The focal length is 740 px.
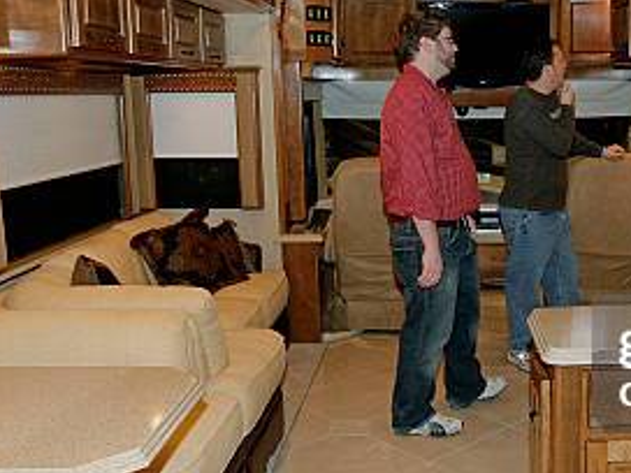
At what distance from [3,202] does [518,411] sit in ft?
7.64

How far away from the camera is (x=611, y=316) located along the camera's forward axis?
1.86 meters

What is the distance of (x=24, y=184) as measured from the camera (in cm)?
348

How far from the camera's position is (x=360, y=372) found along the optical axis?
3.87 m

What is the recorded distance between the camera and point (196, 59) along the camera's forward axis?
153 inches

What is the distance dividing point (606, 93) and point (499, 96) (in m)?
0.87

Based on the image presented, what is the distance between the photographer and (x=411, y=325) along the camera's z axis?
296cm

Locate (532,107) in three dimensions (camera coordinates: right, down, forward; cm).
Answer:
(99, -59, 325)

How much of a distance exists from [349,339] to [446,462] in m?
1.52

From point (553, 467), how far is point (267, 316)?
2.14 meters

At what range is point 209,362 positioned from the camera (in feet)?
8.55

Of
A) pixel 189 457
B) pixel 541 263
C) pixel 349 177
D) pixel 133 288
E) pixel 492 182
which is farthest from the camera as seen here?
pixel 492 182

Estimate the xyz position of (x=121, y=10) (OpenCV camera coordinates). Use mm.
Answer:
(-710, -860, 2984)

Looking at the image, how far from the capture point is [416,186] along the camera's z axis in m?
2.68

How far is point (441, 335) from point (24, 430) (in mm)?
1666

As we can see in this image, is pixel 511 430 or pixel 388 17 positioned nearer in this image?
pixel 511 430

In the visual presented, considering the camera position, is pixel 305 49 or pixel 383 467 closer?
pixel 383 467

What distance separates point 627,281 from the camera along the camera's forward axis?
415 cm

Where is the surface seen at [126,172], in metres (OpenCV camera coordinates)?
(-1.06, -0.38, 4.62)

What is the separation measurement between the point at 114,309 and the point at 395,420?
1216mm

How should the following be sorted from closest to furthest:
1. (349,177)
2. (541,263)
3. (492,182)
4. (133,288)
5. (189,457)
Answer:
(189,457) → (133,288) → (541,263) → (349,177) → (492,182)

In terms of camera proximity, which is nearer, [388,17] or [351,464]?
[351,464]

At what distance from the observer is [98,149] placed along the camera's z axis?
4290mm
